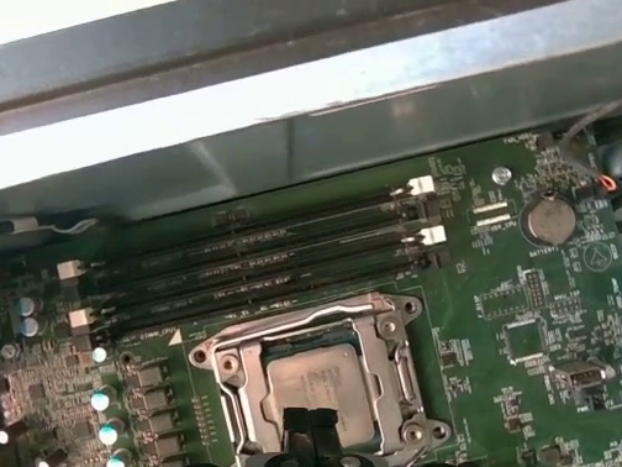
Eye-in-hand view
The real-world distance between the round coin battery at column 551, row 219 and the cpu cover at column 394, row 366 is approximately 0.091m.
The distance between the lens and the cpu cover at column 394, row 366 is 0.209m.
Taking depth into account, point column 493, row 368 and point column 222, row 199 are 0.138m apart.
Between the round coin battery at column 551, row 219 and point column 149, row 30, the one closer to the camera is point column 149, row 30.
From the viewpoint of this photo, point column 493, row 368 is 0.217m away.
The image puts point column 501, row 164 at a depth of 0.220m.
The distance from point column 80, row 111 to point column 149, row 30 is 0.014m.
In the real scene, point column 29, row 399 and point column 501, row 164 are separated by 0.232m, point to point.
